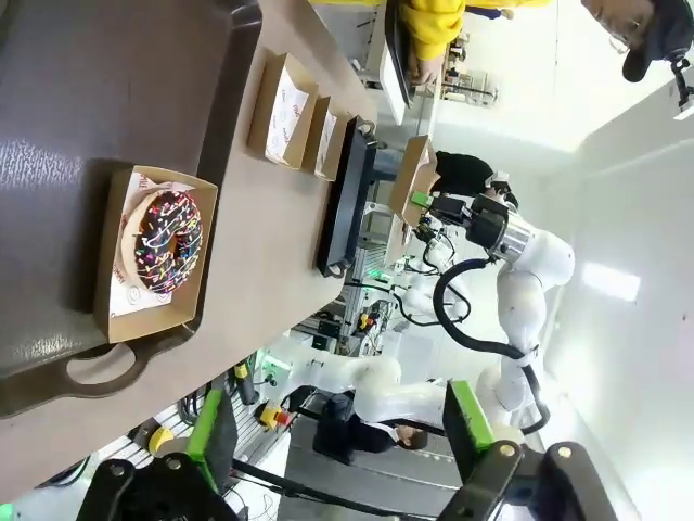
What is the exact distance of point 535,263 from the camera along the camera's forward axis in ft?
2.253

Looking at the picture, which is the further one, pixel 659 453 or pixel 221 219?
pixel 659 453

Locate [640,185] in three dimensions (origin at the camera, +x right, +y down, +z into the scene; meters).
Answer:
(2.435, -0.665, 2.554)

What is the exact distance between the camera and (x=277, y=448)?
4.158 feet

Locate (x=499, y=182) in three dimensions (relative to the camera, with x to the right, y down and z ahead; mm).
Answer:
(299, -161, 715)

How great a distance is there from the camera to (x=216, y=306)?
0.509 metres

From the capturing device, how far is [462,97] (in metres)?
4.410

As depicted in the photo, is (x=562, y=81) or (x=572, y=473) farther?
(x=562, y=81)

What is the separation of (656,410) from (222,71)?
2632mm

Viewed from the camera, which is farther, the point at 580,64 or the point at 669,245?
the point at 580,64

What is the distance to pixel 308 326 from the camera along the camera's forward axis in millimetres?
2756

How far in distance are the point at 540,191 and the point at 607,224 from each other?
1326mm

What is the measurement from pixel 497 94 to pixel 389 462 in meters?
4.541

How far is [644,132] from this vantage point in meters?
2.555

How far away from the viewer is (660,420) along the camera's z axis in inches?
63.91

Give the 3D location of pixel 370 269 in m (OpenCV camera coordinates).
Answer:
(0.175, 0.030, 2.838)

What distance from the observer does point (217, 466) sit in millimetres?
99

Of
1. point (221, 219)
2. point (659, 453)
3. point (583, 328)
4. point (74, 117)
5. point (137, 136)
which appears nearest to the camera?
point (74, 117)

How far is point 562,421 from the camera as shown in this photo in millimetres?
2905

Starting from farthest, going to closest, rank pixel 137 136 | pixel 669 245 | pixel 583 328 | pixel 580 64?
pixel 580 64
pixel 583 328
pixel 669 245
pixel 137 136

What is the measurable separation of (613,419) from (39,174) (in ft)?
10.113

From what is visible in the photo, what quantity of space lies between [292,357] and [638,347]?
243.5 cm

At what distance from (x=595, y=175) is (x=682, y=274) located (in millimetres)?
2025
